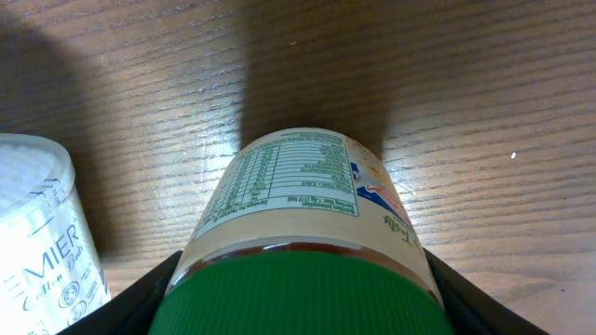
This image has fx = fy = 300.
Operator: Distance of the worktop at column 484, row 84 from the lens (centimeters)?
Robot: Somewhere near 10.7 cm.
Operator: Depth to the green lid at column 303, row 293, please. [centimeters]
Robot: Estimated at 5.4 cm.
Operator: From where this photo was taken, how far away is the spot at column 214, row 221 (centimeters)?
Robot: The depth is 7.8 cm.
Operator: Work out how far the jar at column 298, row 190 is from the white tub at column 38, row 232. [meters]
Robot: Around 0.091 m, point to point.
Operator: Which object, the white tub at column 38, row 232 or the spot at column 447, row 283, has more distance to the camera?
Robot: Farther: the white tub at column 38, row 232
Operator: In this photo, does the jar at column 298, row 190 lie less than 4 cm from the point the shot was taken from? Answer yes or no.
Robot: no
